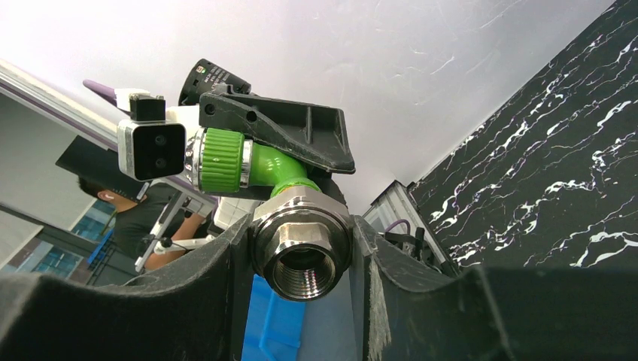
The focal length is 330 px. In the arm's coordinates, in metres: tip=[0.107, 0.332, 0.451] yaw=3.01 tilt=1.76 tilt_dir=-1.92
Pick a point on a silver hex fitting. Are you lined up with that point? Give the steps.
Silver hex fitting: pixel (302, 222)
Going straight down, the gripper lands: below the picture
Error right in the picture ~ 0.015 m
Error up in the picture ~ -0.023 m (as if seen from straight overhead; perspective puts the point's pixel above the landing spot)
Picture right, in the arm's axes = (cos(yaw), sin(yaw)) = (cos(3.01), sin(3.01)) = (-0.991, 0.131)
Picture up, in the arm's axes = (-sin(yaw), cos(yaw)) = (-0.131, -0.991)
Move = error right * picture right + error up * picture up = 0.015 * (-0.991, 0.131) + (-0.023) * (-0.131, -0.991) = (-0.012, 0.025) m
New position = tip + move = (0.107, 0.332) + (-0.012, 0.025) = (0.095, 0.357) m
Length of the move = sqrt((-0.012)**2 + 0.025**2) = 0.028 m
Lined up (within 0.02 m)? 0.028 >= 0.02, so no
